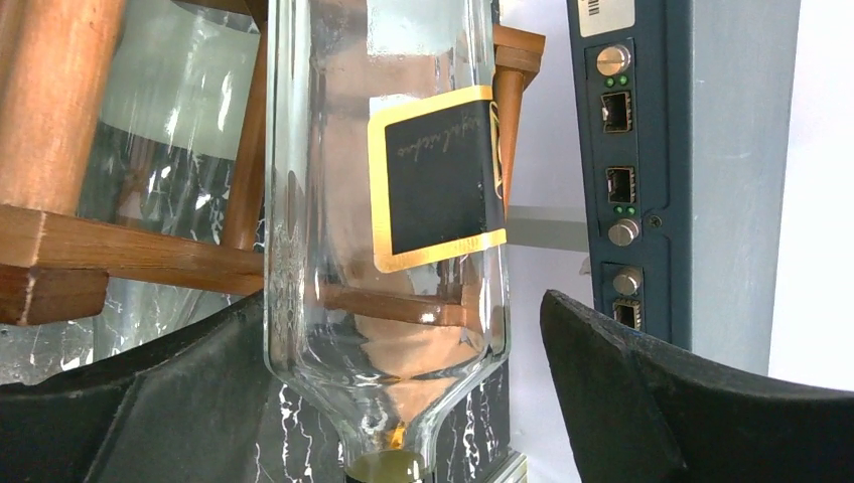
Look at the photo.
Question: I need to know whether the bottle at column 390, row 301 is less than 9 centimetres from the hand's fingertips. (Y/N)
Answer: Y

